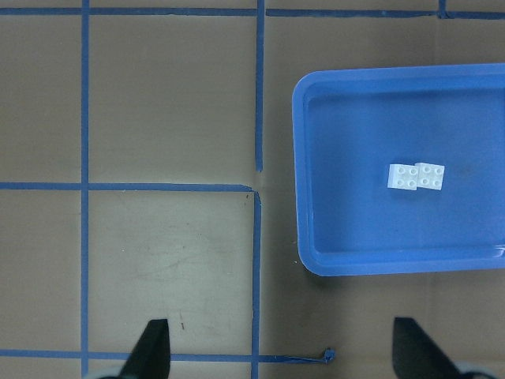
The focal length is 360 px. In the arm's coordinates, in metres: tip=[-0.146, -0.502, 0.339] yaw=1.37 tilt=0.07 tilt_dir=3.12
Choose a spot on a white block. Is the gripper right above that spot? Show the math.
White block: pixel (402, 178)
Where the gripper would land: (267, 224)
Gap right in the picture ≈ 0.179 m
Gap up in the picture ≈ 0.062 m
Picture right, in the arm's axes = (cos(yaw), sin(yaw)) = (cos(1.37), sin(1.37)) = (0.199, 0.980)
Picture up, in the arm's axes = (-sin(yaw), cos(yaw)) = (-0.980, 0.199)
Move = gap right · picture right + gap up · picture up = 0.179 · (0.199, 0.980) + 0.062 · (-0.980, 0.199) = (-0.025, 0.188) m
New position = tip + move = (-0.146, -0.502) + (-0.025, 0.188) = (-0.171, -0.314) m
Length of the move = √((-0.025)² + 0.188²) = 0.190 m
Lined up (within 0.02 m)? 0.190 ≥ 0.02, so no
